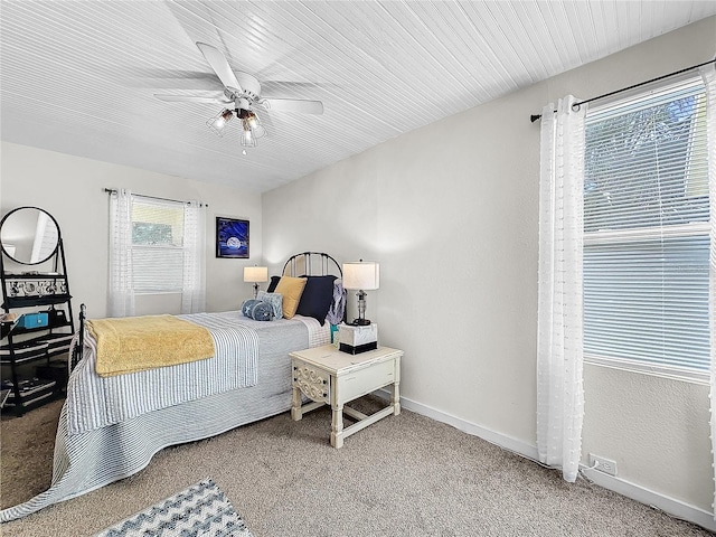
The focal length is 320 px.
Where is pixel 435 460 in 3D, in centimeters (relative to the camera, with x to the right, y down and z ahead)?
(50, 124, 209)

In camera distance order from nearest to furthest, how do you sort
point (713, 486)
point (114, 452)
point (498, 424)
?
point (713, 486) < point (114, 452) < point (498, 424)

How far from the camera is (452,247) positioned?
102 inches

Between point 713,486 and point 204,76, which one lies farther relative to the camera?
point 204,76

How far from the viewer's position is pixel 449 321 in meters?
2.61

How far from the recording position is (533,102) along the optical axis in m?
2.18

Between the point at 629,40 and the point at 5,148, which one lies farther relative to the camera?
the point at 5,148

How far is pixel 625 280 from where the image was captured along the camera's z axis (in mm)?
1826

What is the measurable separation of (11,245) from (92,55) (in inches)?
98.0

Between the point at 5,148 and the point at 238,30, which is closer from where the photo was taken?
the point at 238,30

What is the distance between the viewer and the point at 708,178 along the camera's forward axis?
1566 millimetres

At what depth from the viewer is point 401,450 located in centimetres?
221

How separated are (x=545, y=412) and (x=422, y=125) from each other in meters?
2.35

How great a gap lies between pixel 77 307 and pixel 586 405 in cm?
481

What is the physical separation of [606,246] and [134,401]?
299 cm

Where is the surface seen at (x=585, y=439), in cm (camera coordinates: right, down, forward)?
(135, 101, 192)

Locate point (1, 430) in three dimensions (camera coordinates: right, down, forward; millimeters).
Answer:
(-2668, 1210, 2416)

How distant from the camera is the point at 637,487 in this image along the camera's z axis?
5.71 ft

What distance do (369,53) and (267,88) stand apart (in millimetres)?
747

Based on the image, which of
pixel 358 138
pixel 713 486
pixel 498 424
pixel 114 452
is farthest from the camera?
pixel 358 138

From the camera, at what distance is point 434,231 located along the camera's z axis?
8.89 feet

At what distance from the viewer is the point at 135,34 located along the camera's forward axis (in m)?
1.68

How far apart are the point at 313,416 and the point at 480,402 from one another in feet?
4.38
